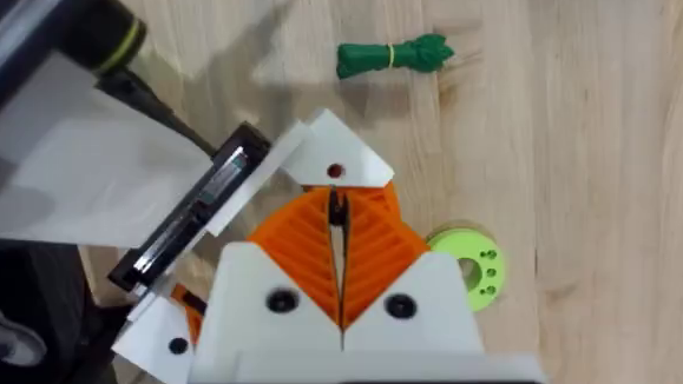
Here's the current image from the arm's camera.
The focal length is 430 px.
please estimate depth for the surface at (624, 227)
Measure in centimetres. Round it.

I'd estimate 46 centimetres.

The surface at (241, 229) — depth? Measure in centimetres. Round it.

The surface at (241, 229) sits about 42 centimetres away.

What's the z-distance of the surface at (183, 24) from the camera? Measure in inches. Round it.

Maybe 15 inches.

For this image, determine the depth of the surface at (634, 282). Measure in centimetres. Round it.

About 48 centimetres.

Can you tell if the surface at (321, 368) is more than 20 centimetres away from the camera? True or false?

false

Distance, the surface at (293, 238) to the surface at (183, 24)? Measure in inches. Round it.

11 inches or so.

